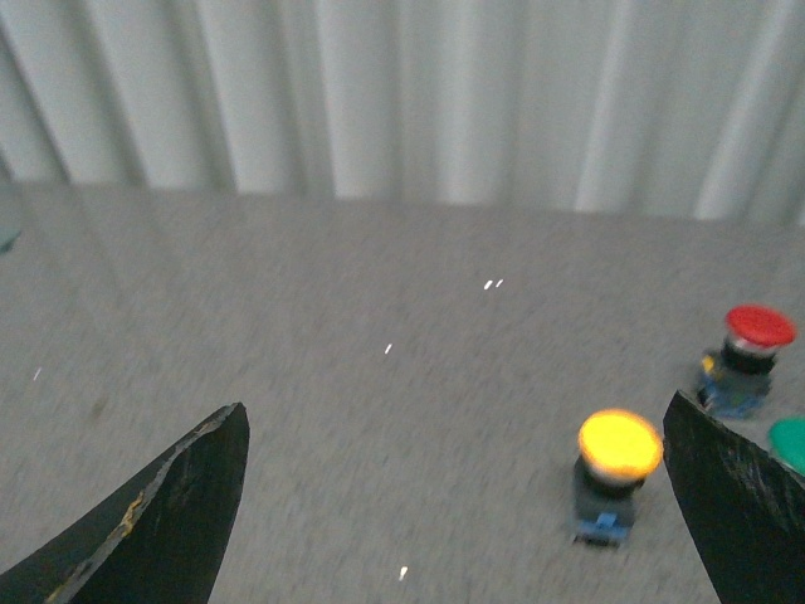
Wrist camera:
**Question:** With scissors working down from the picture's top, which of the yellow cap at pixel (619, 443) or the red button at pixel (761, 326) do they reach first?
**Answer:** the red button

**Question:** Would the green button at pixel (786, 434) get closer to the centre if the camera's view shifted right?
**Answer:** yes

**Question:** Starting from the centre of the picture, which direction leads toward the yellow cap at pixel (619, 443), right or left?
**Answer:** right

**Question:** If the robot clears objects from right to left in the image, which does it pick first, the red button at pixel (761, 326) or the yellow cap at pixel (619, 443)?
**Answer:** the red button

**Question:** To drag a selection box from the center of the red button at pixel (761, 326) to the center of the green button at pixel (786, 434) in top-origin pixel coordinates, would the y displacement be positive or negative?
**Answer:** positive

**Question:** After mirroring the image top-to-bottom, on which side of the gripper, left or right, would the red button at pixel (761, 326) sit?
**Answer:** right

